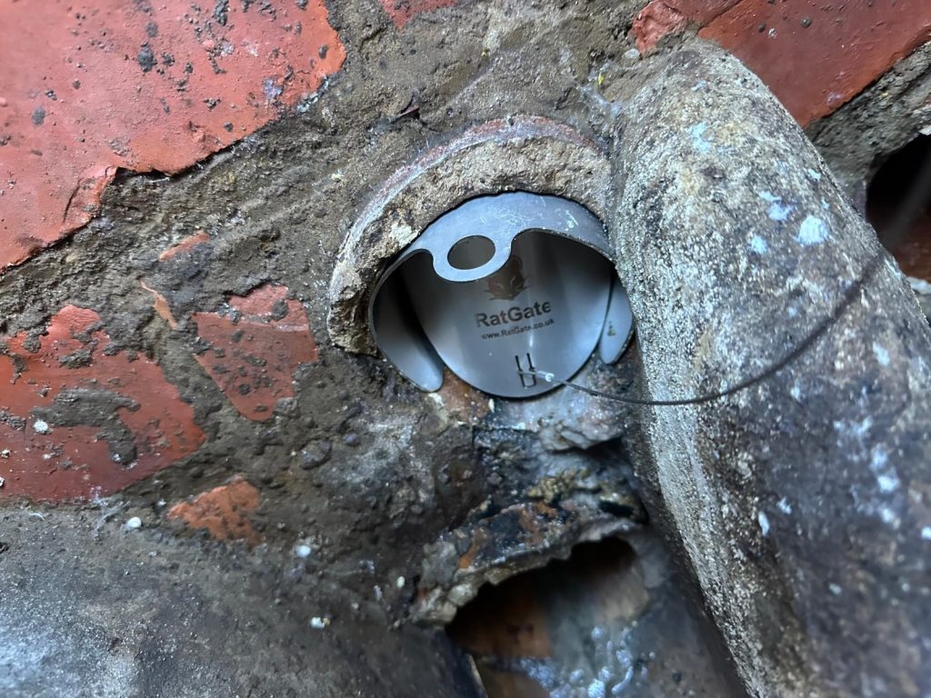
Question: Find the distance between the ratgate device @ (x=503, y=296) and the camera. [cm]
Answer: 33.0 cm.

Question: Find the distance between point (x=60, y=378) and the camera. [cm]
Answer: 29.1 cm.

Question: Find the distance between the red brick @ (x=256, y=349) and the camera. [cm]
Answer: 30.5 cm.

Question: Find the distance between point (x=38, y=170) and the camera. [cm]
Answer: 25.9 cm.

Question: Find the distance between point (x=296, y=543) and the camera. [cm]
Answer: 33.9 cm.

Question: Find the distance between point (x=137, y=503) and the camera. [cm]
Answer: 31.8 cm.

